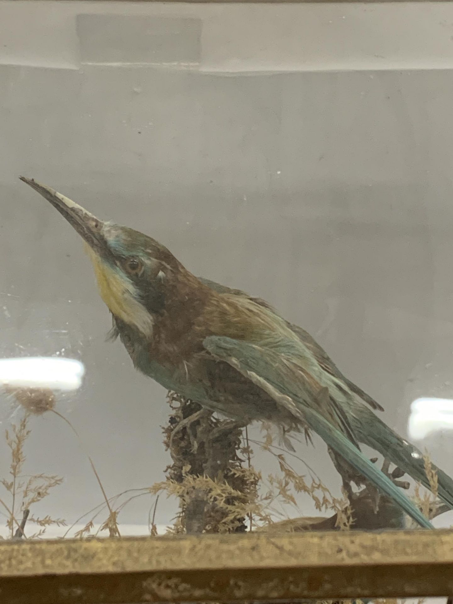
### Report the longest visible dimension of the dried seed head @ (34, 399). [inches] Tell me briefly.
Lengthwise, the dried seed head @ (34, 399) comes in at around 0.8 in.

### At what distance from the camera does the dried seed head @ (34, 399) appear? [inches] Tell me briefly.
From the lens, the dried seed head @ (34, 399) is about 12.1 in away.

